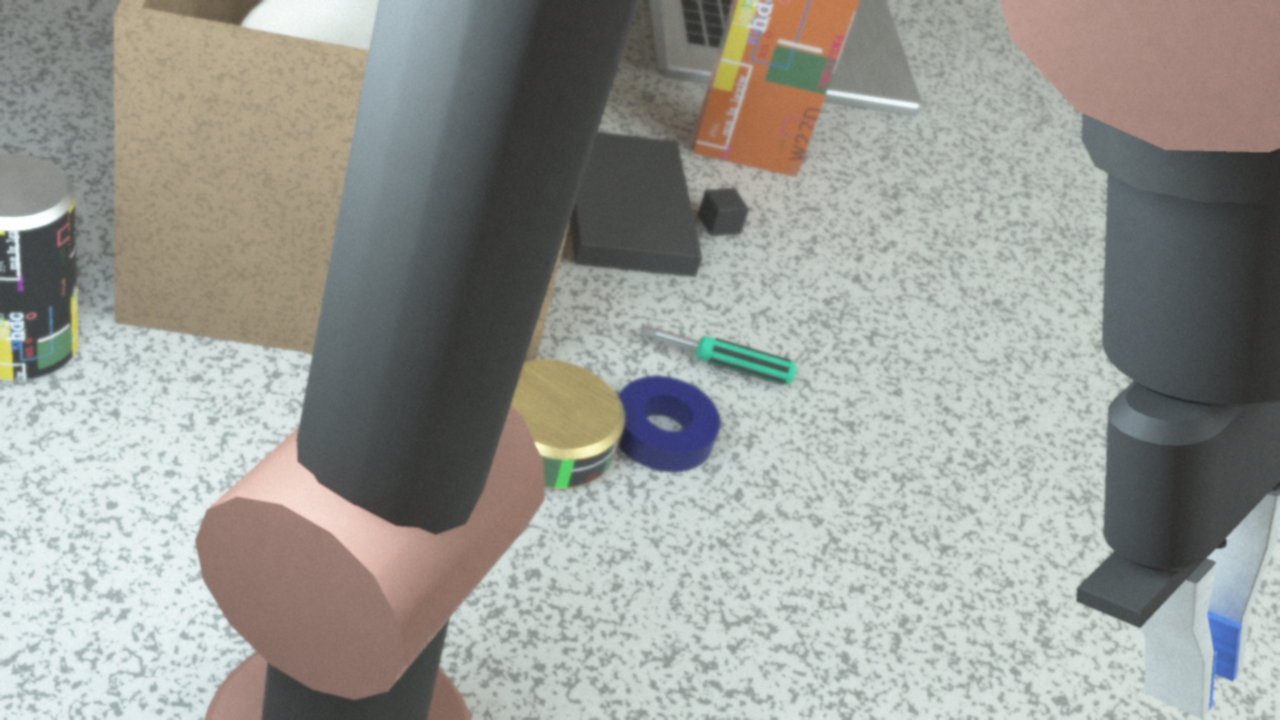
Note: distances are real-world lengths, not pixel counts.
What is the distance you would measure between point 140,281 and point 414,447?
0.449 meters

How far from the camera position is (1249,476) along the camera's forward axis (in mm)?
439

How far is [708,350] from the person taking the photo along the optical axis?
1.056 meters

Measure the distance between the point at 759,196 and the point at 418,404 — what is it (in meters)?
0.711

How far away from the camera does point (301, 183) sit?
0.901 meters

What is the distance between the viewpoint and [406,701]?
2.264 feet

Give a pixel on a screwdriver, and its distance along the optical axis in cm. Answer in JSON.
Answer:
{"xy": [731, 356], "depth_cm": 105.5}

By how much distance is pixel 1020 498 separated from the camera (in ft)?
3.403

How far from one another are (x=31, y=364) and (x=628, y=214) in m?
0.426

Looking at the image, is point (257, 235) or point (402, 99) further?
point (257, 235)

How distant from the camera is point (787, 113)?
1.218 metres

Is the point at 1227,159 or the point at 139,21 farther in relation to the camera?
the point at 139,21

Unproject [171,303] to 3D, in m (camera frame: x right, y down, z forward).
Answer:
(-0.287, -0.035, 0.961)

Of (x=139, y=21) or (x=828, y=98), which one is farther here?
(x=828, y=98)

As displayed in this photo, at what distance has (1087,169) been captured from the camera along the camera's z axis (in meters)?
1.367

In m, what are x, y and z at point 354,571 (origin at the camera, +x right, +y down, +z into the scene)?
(-0.106, 0.079, 0.585)

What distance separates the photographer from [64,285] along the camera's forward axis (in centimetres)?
89.1

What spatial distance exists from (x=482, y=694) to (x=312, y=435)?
11.31 inches
